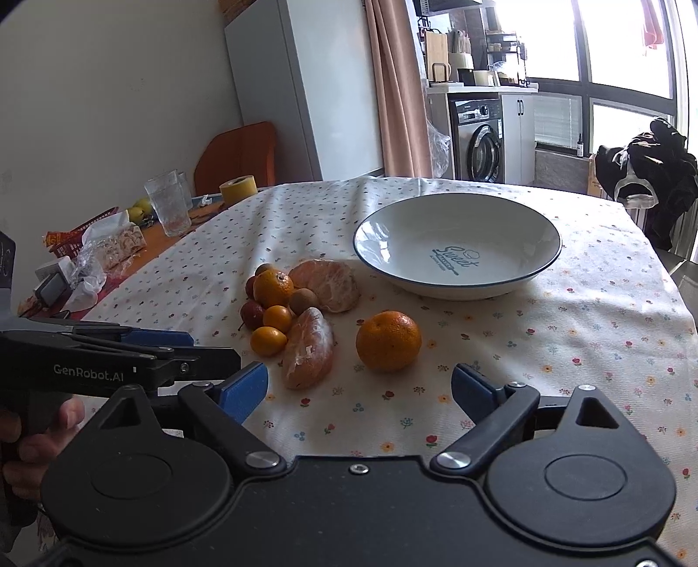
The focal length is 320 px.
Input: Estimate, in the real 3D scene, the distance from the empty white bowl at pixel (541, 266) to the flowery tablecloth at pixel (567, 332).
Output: 0.063 m
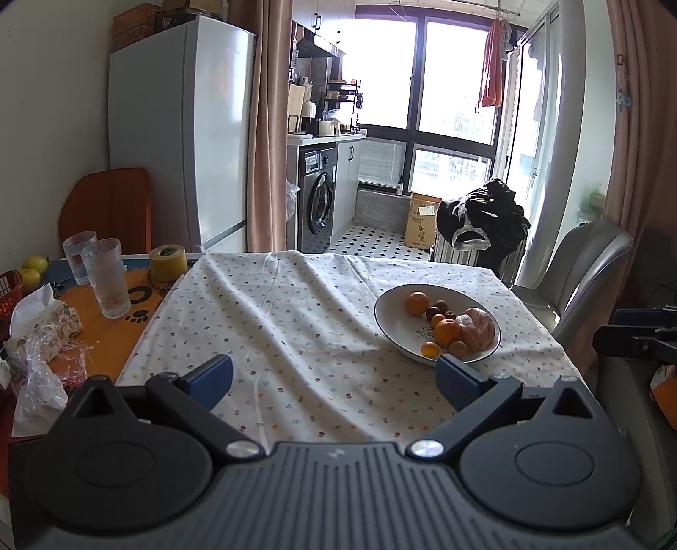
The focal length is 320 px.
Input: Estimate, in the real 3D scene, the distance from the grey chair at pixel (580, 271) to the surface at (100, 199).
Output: 1.962 m
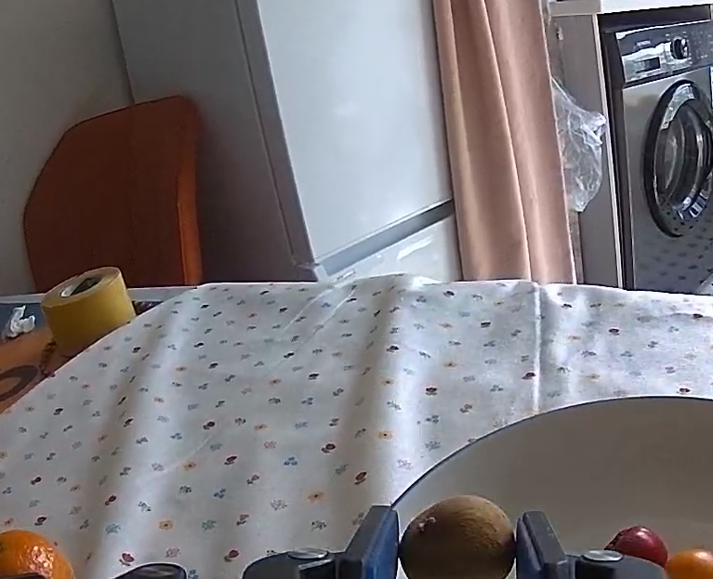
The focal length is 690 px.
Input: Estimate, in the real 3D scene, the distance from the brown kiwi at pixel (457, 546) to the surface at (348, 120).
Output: 1.030 m
